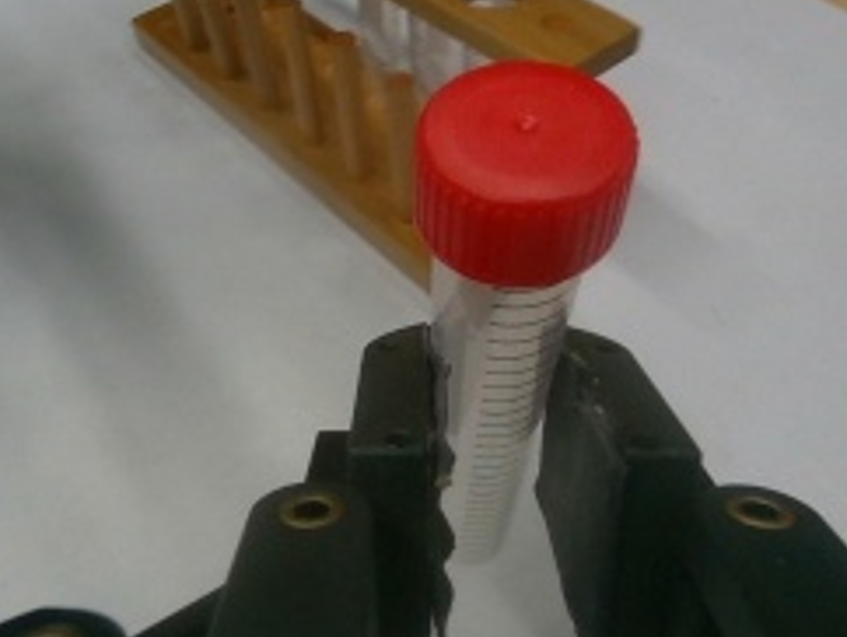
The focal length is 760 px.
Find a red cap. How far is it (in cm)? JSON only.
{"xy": [526, 134], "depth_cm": 5.7}
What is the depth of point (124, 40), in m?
0.384
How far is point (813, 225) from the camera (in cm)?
29.0
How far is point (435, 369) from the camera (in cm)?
8.4
